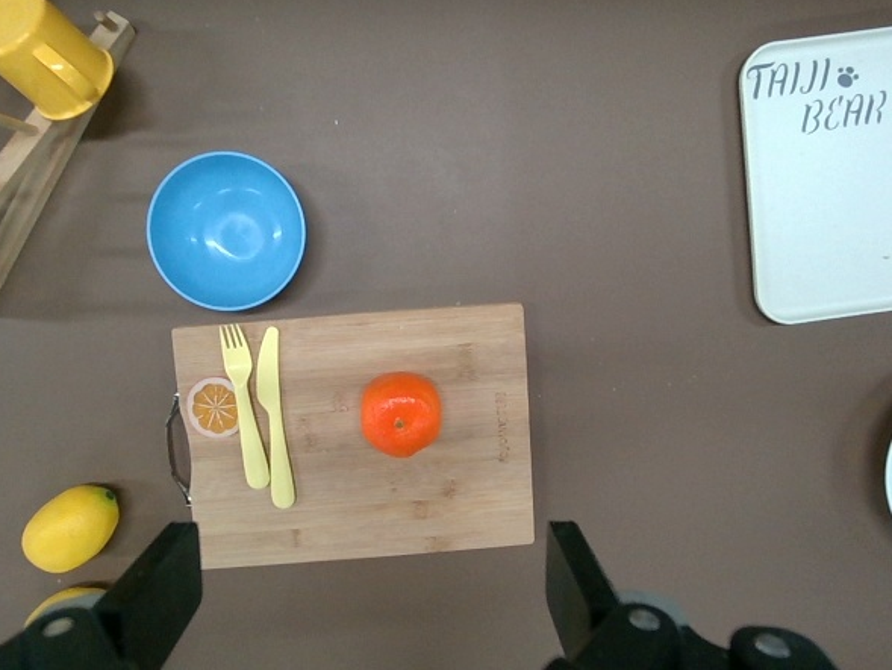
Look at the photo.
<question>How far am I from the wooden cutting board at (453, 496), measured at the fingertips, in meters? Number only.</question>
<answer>0.421</answer>
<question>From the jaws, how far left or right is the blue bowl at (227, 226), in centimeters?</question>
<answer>left by 15.9</answer>
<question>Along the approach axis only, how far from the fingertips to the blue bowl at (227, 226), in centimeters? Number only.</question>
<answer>38.3</answer>
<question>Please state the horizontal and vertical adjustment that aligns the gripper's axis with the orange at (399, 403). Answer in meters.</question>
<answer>left by 0.002, down by 0.044</answer>
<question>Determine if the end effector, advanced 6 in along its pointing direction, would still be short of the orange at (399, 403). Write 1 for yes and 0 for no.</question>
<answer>1</answer>
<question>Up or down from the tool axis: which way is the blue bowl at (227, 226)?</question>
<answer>up</answer>
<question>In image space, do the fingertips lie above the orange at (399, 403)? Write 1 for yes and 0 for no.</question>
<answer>0</answer>
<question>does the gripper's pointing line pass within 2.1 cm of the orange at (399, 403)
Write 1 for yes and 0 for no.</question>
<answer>0</answer>
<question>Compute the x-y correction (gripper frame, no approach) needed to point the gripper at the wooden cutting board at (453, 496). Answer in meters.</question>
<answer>right by 0.049, down by 0.150</answer>
